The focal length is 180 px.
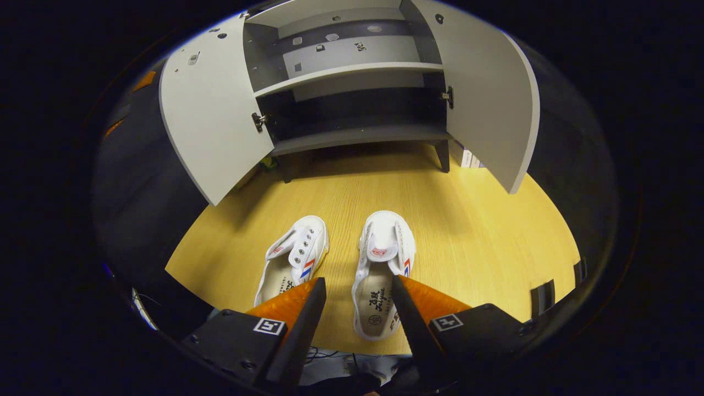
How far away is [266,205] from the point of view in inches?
18.04

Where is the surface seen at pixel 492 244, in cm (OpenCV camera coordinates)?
(26.3, 9.0, 25.0)

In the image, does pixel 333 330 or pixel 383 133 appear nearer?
pixel 333 330

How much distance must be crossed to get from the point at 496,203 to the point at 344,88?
24.85 inches

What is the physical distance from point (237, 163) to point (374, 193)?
0.32m

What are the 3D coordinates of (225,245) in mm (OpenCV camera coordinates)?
(-332, 126, 361)

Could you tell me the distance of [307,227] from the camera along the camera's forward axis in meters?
0.29

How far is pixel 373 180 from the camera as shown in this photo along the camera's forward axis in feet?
1.51

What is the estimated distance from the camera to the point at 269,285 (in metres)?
0.22

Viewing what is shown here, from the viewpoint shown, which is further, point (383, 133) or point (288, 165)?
point (288, 165)

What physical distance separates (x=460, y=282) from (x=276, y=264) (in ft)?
0.95

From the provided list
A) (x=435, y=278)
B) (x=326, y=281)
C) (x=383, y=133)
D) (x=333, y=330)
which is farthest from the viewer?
(x=383, y=133)

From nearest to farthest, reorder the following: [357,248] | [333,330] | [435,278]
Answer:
[333,330] < [435,278] < [357,248]

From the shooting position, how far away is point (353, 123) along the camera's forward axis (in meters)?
0.50

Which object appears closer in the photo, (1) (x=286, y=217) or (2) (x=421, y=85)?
(1) (x=286, y=217)

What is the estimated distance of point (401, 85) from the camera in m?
0.49

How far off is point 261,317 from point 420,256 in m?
0.26

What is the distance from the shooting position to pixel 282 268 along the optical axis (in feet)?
0.81

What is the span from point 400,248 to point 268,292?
0.21 meters

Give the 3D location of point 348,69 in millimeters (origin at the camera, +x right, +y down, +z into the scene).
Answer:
(-9, -319, 276)

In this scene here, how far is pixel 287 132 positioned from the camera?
532 millimetres

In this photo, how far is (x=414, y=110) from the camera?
0.55m

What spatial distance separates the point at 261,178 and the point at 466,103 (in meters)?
0.67
